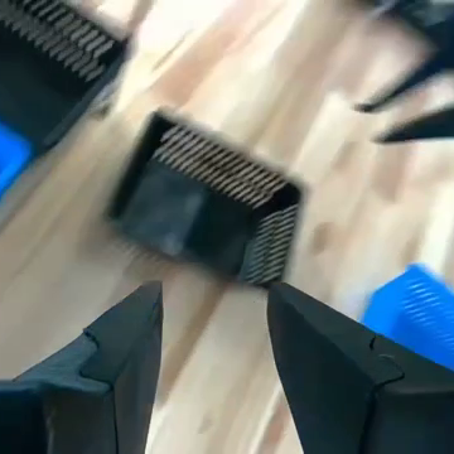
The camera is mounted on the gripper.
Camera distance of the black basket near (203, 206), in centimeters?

39.9

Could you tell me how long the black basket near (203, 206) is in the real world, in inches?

6.3

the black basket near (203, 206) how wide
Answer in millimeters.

109

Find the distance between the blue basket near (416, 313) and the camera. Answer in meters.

0.424

